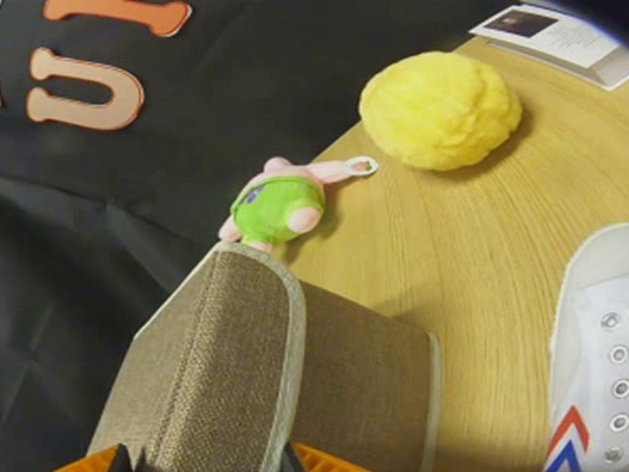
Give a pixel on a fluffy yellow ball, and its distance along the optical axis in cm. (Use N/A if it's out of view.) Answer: column 438, row 109, 26.3 cm
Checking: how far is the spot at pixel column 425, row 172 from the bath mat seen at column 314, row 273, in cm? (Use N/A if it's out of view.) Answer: N/A
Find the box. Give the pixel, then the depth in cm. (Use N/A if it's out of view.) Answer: column 374, row 382, 19.5 cm
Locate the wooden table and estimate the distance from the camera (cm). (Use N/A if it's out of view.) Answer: column 480, row 239, 27.7 cm
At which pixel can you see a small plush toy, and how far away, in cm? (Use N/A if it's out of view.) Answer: column 279, row 203, 48.0 cm
